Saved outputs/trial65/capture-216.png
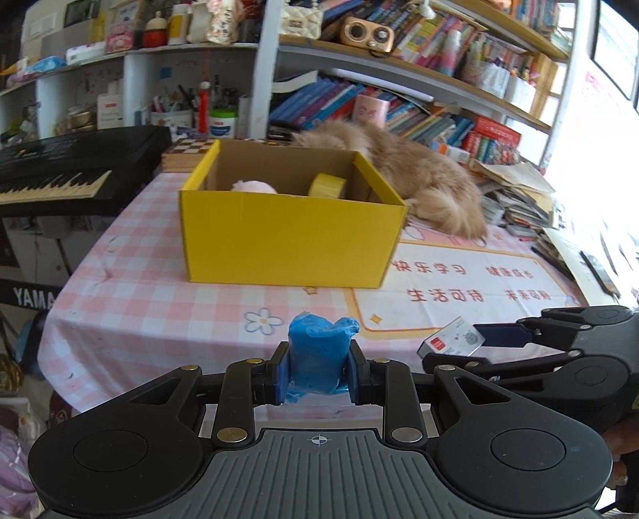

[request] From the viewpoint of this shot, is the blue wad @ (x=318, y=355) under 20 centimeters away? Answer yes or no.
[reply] Yes.
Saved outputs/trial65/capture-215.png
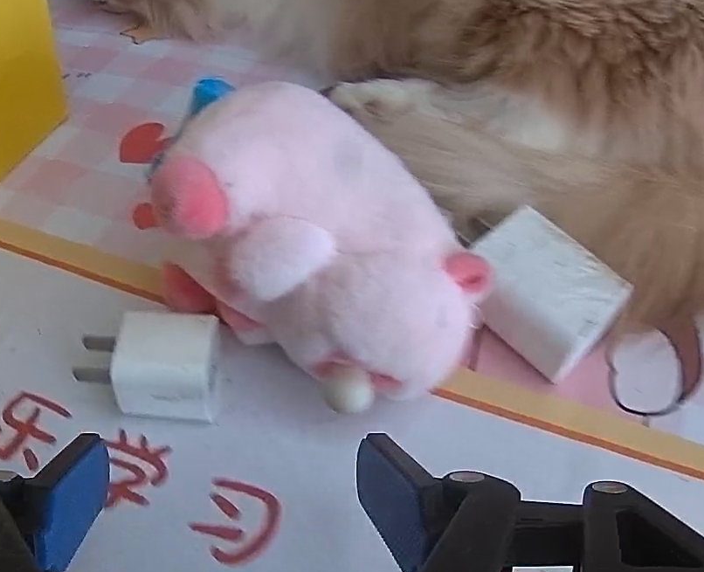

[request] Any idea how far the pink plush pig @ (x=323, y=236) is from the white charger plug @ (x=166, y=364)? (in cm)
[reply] 5.8 centimeters.
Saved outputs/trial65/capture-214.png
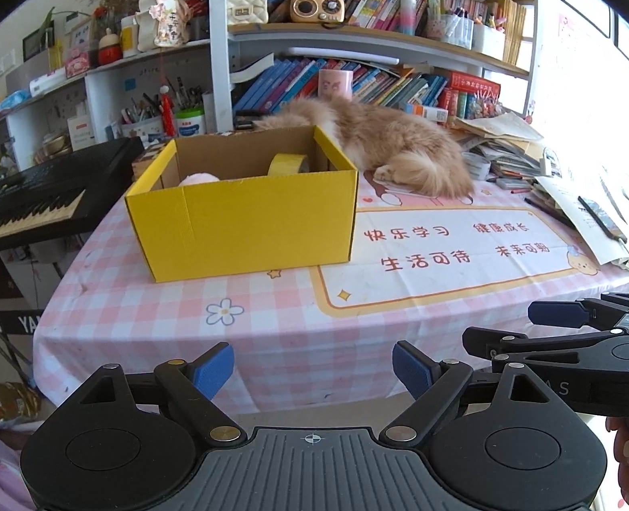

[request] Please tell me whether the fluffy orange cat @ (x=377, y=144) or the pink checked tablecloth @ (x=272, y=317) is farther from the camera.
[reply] The fluffy orange cat.
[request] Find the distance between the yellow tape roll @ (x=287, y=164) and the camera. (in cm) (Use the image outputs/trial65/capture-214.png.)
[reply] 41.3 centimeters.
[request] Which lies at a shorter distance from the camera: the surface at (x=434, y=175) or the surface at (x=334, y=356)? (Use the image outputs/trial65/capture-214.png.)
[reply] The surface at (x=334, y=356).
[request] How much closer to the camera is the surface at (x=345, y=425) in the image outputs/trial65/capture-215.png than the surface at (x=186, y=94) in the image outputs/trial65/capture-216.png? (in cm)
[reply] 54.6 centimeters.
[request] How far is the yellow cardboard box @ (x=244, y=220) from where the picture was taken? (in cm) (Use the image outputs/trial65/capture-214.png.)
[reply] 29.7 centimeters.
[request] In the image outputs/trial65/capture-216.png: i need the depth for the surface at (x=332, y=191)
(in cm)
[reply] 42.2 centimeters.
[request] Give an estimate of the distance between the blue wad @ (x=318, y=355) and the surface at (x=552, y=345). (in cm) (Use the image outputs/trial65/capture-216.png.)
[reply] 16.8 centimeters.
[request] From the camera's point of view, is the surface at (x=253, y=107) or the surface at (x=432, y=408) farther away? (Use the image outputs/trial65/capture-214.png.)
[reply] The surface at (x=253, y=107).
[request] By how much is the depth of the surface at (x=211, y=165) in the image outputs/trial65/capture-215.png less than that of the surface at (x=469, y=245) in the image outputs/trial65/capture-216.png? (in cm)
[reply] 37.3 centimeters.
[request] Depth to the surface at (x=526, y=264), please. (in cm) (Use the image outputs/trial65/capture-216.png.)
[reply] 53.2 centimeters.
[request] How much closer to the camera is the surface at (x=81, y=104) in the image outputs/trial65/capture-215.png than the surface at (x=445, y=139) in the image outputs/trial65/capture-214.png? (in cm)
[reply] 27.0 centimeters.
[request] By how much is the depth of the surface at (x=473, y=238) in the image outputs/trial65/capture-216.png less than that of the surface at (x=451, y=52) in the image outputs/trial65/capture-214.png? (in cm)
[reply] 12.7 centimeters.
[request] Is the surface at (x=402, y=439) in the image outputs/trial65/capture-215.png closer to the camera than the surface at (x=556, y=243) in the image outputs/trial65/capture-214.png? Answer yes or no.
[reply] Yes.
